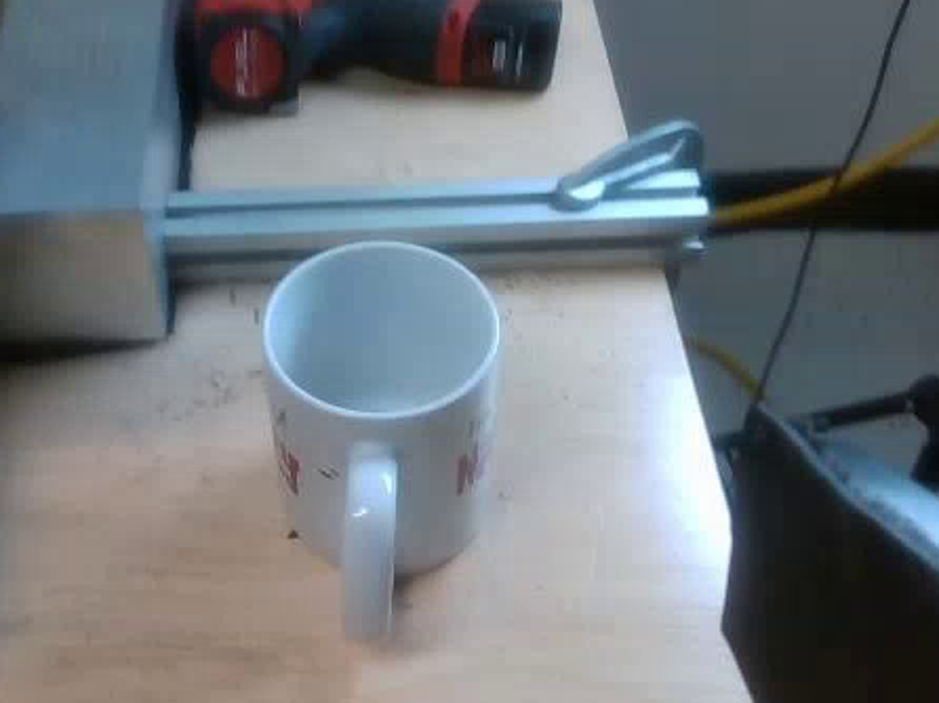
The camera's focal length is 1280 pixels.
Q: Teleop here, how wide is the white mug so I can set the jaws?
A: Around 7.5 cm across.
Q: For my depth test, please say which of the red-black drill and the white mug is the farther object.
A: Probably the red-black drill.
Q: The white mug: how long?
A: 13.5 cm or so.
